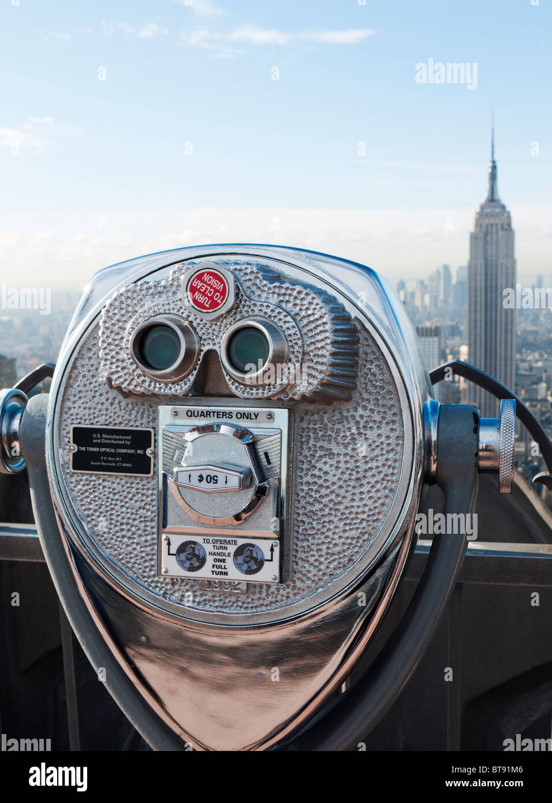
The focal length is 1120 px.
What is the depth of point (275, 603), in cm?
85.8
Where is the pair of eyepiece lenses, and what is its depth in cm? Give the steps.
Pixel: (183, 348)
Endpoints: (130, 347), (287, 350)
Size in pixels = sqrt((287 - 130)**2 + (350 - 347)**2) = 157 px
Actual size ~ 11.9 cm
Depth = focal length * actual size / size in pixels = 1120 * 11.9 / 157 = 84.9 cm
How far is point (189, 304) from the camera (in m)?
0.861
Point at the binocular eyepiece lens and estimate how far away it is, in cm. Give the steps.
Pixel: (165, 348)
Endpoints: (130, 341), (198, 354)
Size in pixels = sqrt((198 - 130)**2 + (354 - 341)**2) = 69 px
Actual size ~ 5.3 cm
Depth = focal length * actual size / size in pixels = 1120 * 5.3 / 69 = 86.0 cm
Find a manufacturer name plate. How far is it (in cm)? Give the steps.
Pixel: (111, 450)
Endpoints: (70, 446), (152, 453)
Size in pixels = sqrt((152 - 70)**2 + (453 - 446)**2) = 82 px
Actual size ~ 6.5 cm
Depth = focal length * actual size / size in pixels = 1120 * 6.5 / 82 = 88.8 cm
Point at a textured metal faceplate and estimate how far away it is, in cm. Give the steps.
Pixel: (319, 489)
Endpoints: (66, 487), (407, 475)
Size in pixels = sqrt((407 - 66)**2 + (487 - 475)**2) = 341 px
Actual size ~ 25.9 cm
Depth = focal length * actual size / size in pixels = 1120 * 25.9 / 341 = 85.1 cm
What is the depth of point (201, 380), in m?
0.866
